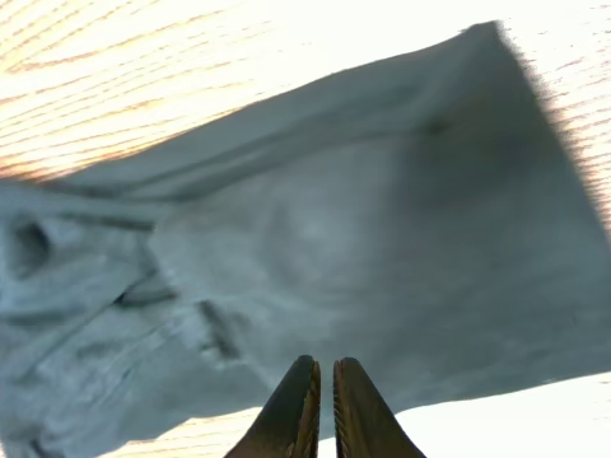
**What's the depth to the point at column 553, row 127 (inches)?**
It's 6.1 inches away.

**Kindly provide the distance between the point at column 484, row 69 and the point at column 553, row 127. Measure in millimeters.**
Best guess: 35 millimeters.

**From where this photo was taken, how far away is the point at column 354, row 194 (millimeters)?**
Somewhere near 187 millimeters.

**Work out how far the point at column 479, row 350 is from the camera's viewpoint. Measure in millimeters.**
187 millimeters from the camera.

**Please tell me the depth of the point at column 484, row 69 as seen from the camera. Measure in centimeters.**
About 15.8 centimeters from the camera.

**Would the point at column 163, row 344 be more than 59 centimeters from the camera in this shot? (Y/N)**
N.

